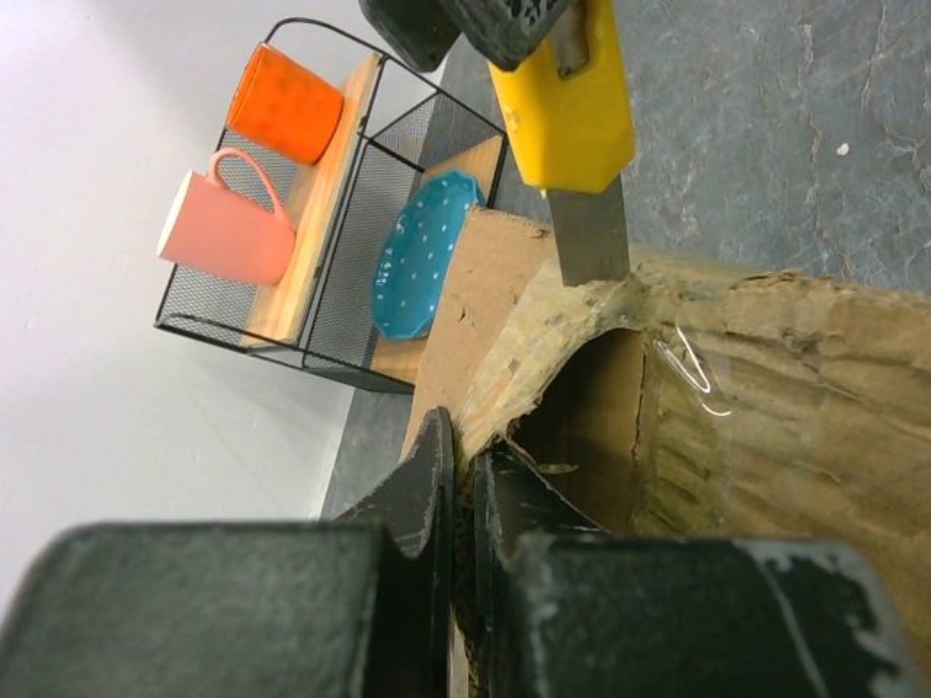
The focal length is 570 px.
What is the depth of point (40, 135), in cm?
57.4
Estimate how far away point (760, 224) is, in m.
0.35
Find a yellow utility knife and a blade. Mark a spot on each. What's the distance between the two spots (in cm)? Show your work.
Yellow utility knife: at (563, 102), depth: about 7.8 cm
Blade: at (589, 224), depth: about 9.3 cm
Difference across the image: about 1.5 cm
Depth difference = 9.3 - 7.8 = 1.5 cm
Distance = sqrt(difference across the image^2 + depth difference^2) = sqrt(1.5^2 + 1.5^2) = 2.1 cm
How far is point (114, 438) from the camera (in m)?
0.60
